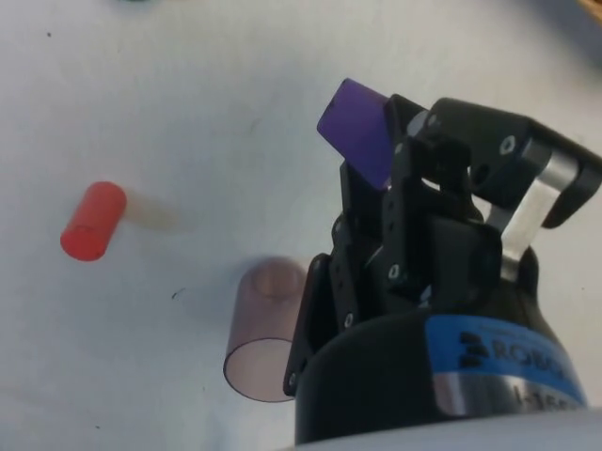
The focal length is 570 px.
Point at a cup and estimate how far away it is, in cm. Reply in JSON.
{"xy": [266, 331], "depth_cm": 38.5}
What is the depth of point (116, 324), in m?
0.51
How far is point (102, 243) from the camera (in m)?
0.38
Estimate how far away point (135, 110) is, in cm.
38.7
